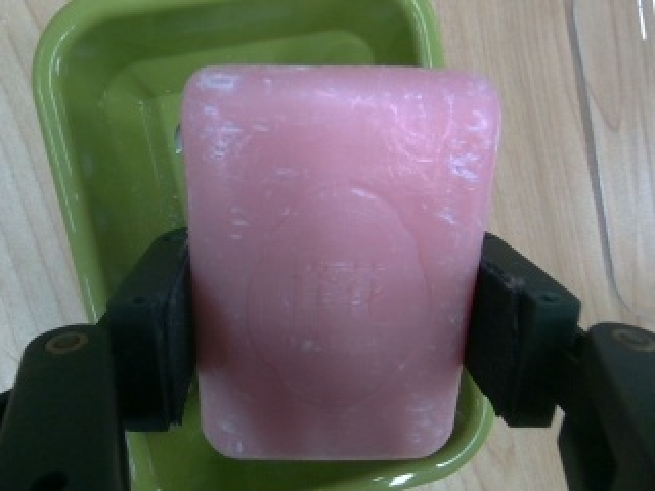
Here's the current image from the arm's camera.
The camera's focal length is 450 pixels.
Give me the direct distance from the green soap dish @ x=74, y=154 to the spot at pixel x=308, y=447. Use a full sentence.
A string stretched from the green soap dish @ x=74, y=154 to the spot at pixel x=308, y=447 would measure 7.6 cm.
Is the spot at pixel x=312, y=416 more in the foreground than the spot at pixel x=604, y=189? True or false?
true
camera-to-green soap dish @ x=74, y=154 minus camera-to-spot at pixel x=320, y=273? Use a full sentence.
Taking the spot at pixel x=320, y=273 as the reference, the green soap dish @ x=74, y=154 is farther away by 2.6 cm.
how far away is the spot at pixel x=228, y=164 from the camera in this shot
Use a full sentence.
The spot at pixel x=228, y=164 appears at a camera distance of 6.1 cm.
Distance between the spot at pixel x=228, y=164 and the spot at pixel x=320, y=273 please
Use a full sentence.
Measured point to point, the spot at pixel x=228, y=164 and the spot at pixel x=320, y=273 are 2.0 cm apart.
